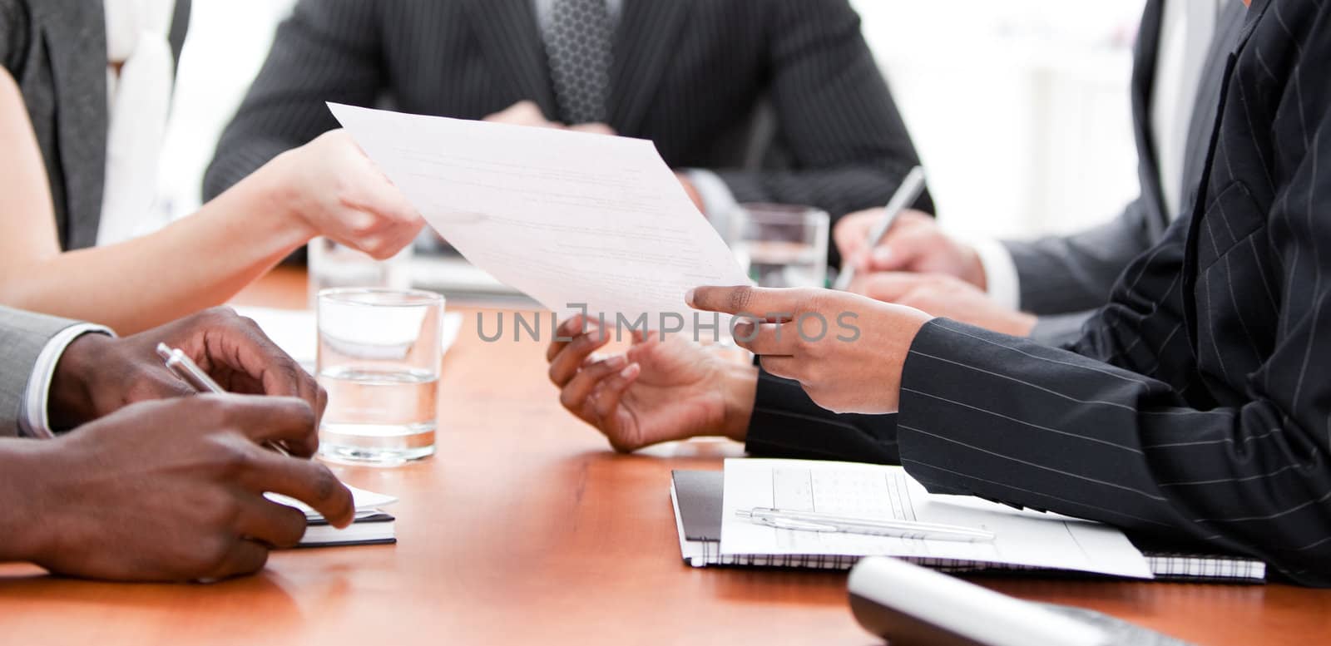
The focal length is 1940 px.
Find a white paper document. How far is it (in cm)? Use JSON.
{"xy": [909, 506], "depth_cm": 100.1}
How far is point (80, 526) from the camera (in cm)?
87.3
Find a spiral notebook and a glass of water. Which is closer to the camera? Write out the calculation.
Spiral notebook: at (707, 546), depth ≈ 94.0 cm
Glass of water: at (379, 374), depth ≈ 110.4 cm
Comparison: 94.0 < 110.4
Closer: spiral notebook
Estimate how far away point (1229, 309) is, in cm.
101.4
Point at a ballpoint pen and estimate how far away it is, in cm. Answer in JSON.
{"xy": [860, 525], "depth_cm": 94.9}
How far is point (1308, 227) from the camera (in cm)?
93.3
